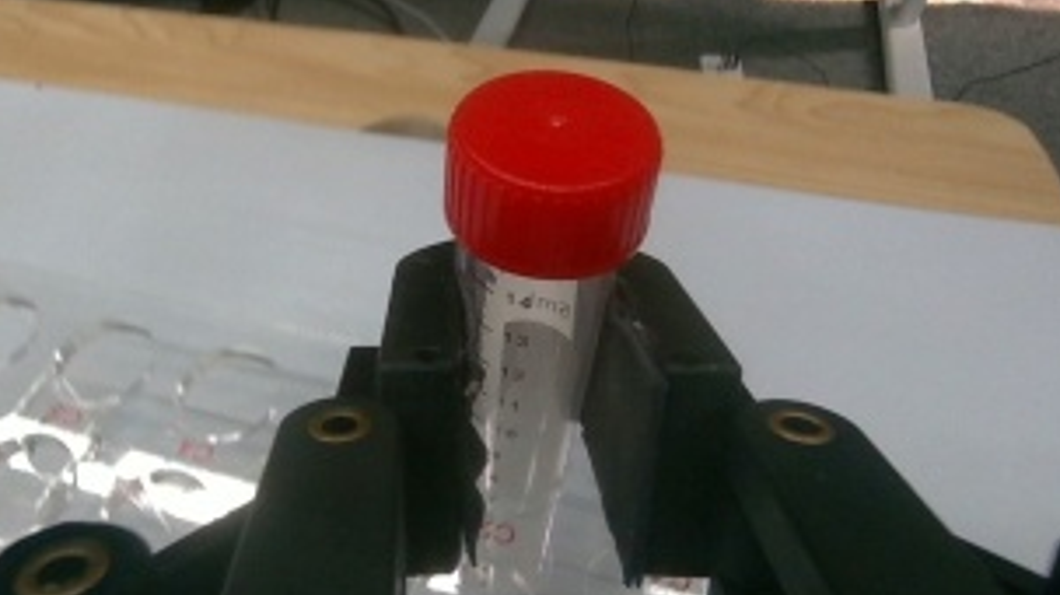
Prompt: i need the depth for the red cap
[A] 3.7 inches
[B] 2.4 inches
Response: [B] 2.4 inches

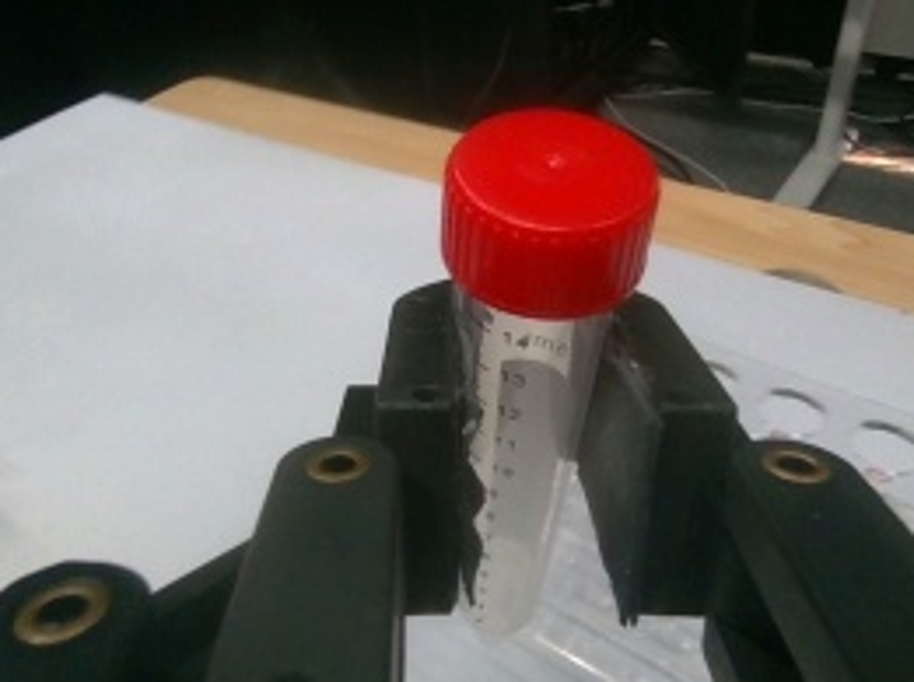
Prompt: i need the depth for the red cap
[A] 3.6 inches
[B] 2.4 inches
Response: [B] 2.4 inches

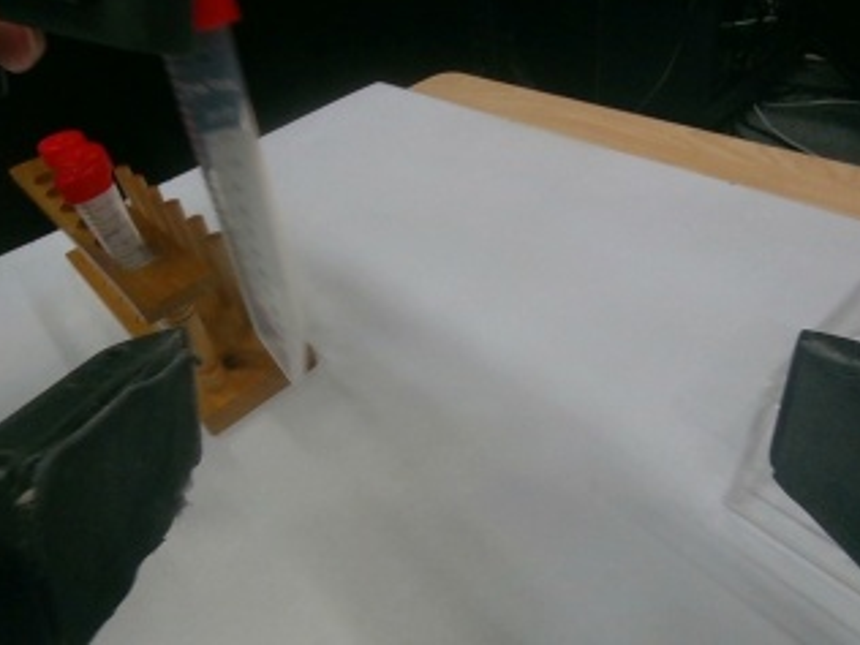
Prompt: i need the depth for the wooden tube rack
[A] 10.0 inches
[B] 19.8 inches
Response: [A] 10.0 inches

